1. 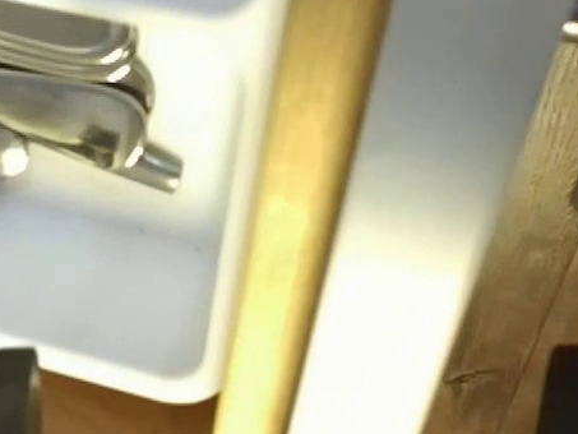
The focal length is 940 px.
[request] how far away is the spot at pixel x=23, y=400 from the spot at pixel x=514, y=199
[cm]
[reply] About 97.6 cm.
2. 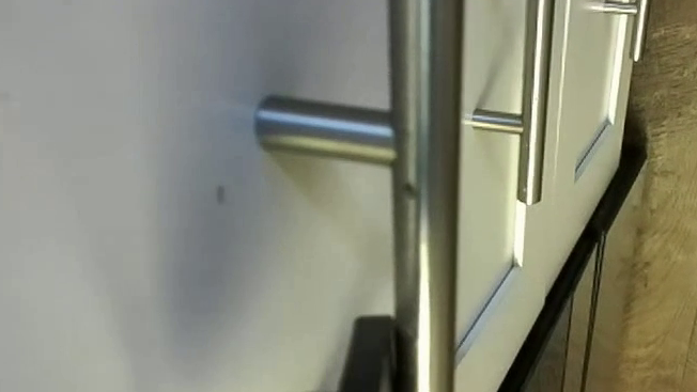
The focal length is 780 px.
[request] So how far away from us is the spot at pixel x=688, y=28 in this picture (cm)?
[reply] Looks like 83.1 cm.
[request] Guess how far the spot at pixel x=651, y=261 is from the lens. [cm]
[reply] Estimated at 94.6 cm.
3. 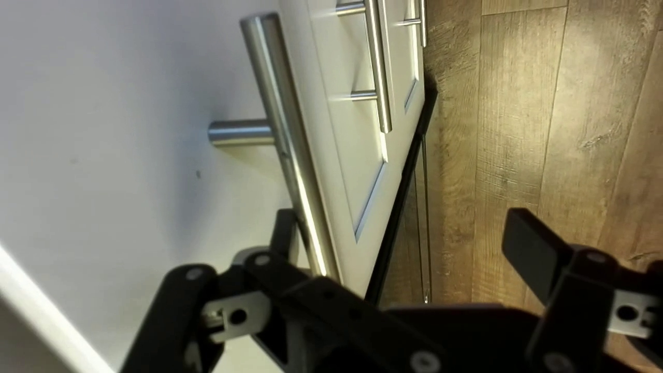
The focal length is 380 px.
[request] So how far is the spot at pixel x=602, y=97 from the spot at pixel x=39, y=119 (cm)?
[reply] Close to 96.5 cm.
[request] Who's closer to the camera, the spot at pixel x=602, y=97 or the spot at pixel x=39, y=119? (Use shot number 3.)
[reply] The spot at pixel x=39, y=119 sits closer.
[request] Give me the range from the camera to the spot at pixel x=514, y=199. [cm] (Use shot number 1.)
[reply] About 106.6 cm.
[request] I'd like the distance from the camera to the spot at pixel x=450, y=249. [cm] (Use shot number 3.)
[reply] I'd say 116.4 cm.
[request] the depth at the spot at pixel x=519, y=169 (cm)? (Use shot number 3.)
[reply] Looks like 94.6 cm.
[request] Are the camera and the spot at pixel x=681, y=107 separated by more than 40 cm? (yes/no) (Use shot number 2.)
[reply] Yes
